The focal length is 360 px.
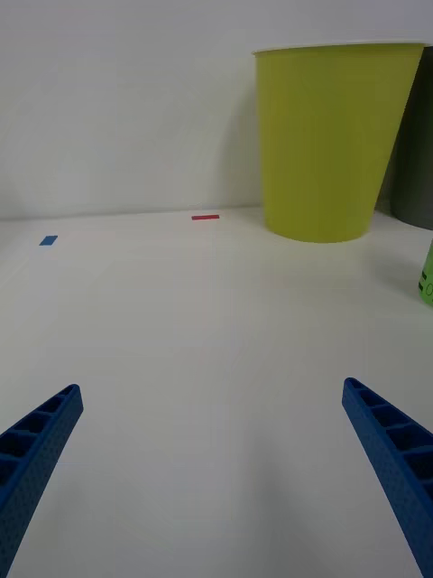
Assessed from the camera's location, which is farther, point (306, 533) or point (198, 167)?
point (198, 167)

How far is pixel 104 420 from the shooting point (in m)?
0.25

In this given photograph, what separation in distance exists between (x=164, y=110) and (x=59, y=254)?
0.27 m

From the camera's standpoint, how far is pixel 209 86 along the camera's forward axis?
0.53 metres

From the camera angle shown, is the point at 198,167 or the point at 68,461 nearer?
the point at 68,461

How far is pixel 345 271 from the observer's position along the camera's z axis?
42.1 centimetres

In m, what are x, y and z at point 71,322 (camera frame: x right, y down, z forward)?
(-0.142, 0.032, 0.351)

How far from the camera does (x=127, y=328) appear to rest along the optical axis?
1.118 ft

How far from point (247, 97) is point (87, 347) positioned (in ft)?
1.46

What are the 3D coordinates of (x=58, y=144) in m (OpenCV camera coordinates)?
(-0.249, -0.231, 0.558)

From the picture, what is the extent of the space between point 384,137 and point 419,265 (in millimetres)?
161

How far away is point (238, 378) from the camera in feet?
0.92

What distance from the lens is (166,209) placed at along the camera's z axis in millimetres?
626

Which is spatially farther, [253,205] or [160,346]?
[253,205]

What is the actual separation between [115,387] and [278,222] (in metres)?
0.34

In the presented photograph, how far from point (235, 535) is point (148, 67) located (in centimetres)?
57.0

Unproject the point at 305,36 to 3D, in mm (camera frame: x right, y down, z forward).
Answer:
(130, -367, 507)

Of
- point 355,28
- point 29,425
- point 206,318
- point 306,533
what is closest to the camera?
point 29,425

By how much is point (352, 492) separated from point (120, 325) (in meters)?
0.24

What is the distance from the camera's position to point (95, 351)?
312 millimetres

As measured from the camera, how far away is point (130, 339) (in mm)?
326

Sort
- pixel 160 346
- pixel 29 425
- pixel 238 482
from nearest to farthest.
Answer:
pixel 29 425 < pixel 238 482 < pixel 160 346

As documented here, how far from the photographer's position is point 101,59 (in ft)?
1.65
